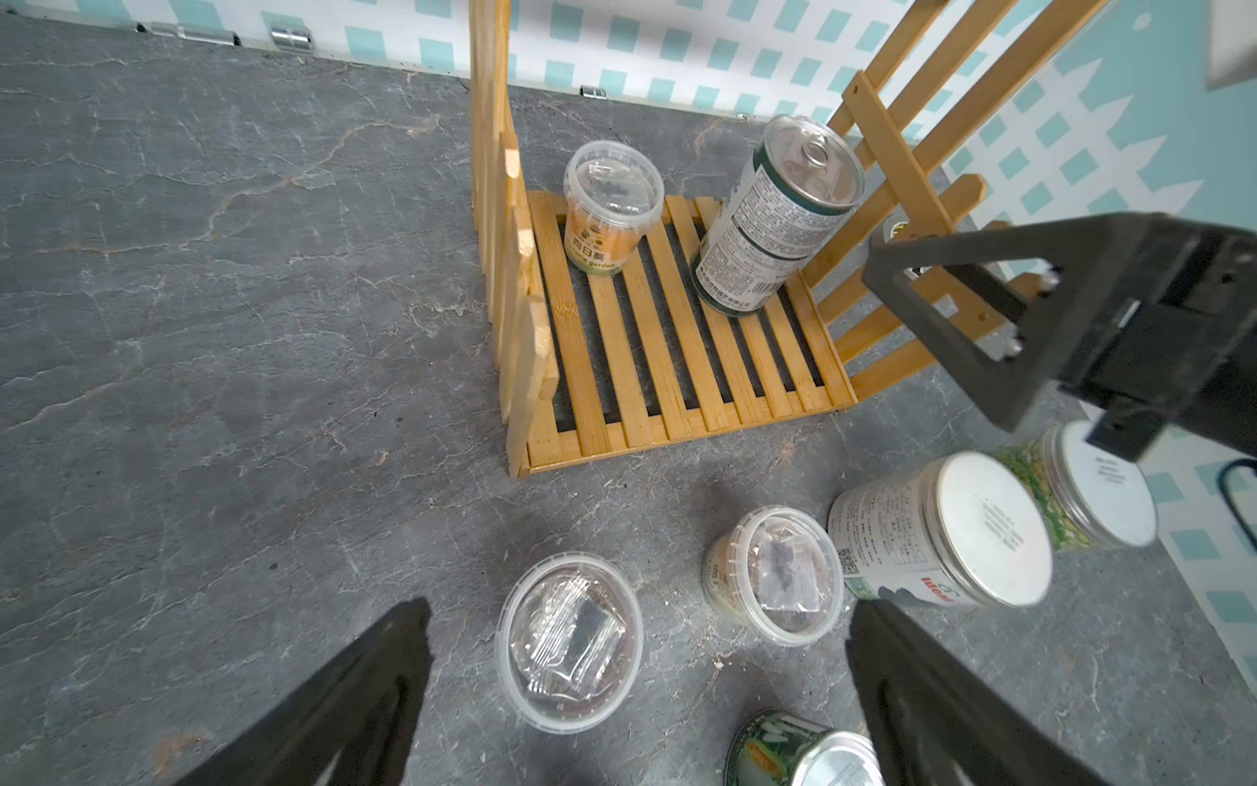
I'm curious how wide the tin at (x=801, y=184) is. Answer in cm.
7.0
